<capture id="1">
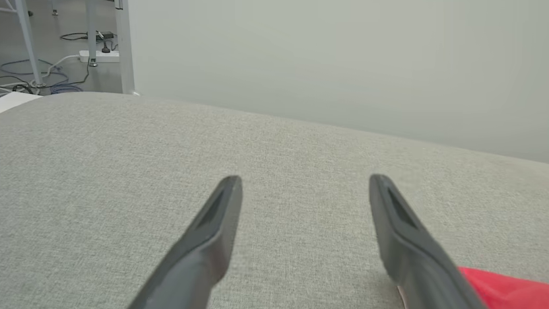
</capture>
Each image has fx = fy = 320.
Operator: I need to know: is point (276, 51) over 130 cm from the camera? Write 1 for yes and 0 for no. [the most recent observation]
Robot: 0
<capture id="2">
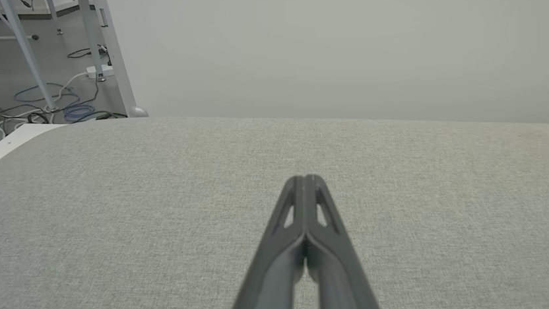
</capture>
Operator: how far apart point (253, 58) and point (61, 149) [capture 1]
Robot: 44.3 cm
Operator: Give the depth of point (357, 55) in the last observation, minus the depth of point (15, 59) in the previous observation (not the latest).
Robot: -86.6 cm
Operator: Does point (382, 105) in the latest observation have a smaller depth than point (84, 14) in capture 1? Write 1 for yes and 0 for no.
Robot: 1
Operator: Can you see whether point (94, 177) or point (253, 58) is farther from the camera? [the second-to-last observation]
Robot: Point (253, 58)
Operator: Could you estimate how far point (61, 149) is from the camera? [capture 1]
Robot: 34.0 cm
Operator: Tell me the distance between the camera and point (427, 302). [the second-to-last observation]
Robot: 6.4 cm
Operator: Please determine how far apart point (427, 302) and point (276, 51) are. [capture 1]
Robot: 66.4 cm
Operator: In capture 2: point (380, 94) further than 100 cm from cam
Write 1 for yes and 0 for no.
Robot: 0
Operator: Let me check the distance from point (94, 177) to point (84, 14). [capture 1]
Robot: 260.7 cm
